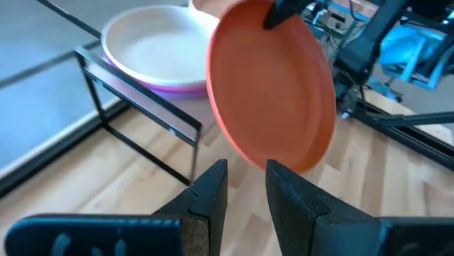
Does the end effector need a leftward or rightward shift to align with the off-white plate near <157, 46>?
[A] left [B] right

A

Up or down in the image to point at the off-white plate near <157, 46>?
[A] up [B] down

A

If the gripper moves 60 cm in the direction it points, is it still short of the off-white plate near <157, 46>, or not?
[A] No [B] Yes

A

